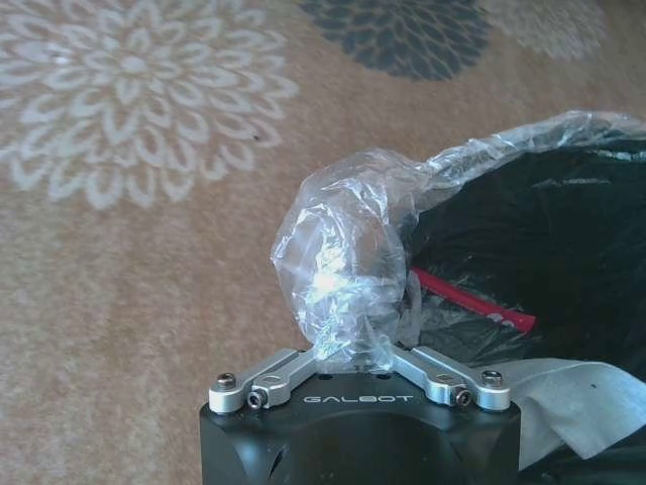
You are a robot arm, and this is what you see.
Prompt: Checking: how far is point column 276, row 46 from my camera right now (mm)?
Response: 619 mm

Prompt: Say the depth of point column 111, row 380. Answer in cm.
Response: 40.4 cm

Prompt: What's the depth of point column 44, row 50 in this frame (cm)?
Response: 52.5 cm

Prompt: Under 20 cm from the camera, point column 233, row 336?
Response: no

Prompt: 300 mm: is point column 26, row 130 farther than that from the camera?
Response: yes

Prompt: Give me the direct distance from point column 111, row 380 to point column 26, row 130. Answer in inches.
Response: 12.7 in

